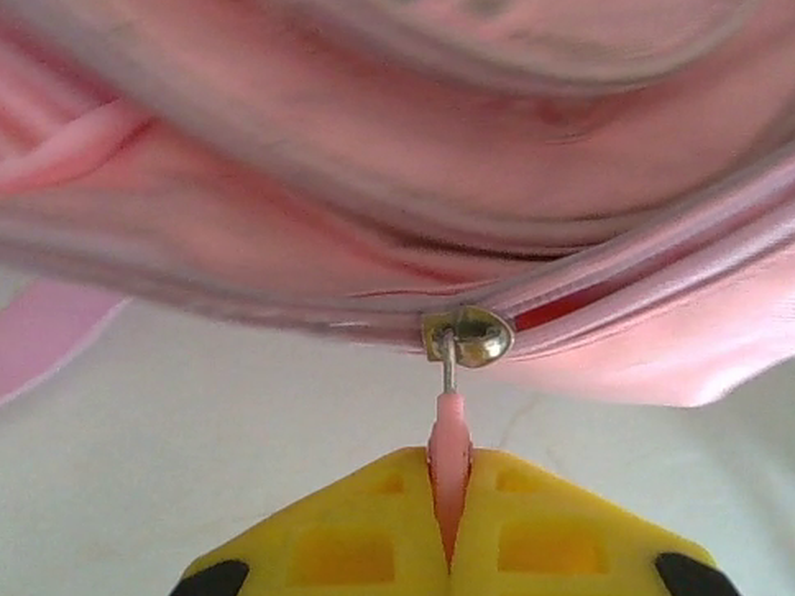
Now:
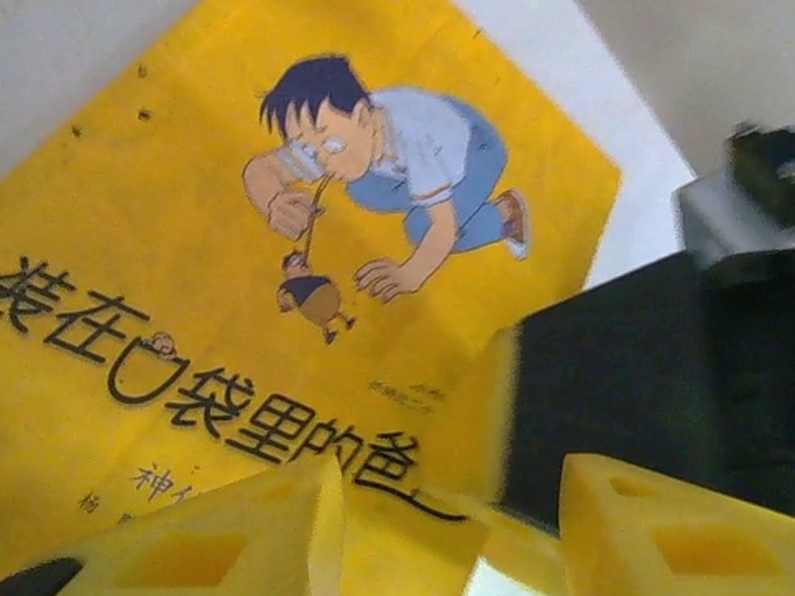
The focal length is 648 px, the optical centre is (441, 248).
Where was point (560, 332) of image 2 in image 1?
moved
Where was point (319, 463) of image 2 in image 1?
on the gripper
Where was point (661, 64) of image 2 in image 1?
out of view
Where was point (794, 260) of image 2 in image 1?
moved
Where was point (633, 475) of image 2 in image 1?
on the gripper
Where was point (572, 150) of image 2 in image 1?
out of view
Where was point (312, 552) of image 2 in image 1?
on the gripper
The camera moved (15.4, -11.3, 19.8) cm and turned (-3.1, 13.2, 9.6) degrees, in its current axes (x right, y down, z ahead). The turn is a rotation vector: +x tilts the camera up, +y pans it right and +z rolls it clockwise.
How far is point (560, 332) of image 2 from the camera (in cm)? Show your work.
In image 1: it moved, so can't triangulate
Depth ~ 12.2 cm
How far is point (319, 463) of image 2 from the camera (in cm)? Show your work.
In image 1: it moves with the camera, so can't triangulate
Depth ~ 8.7 cm
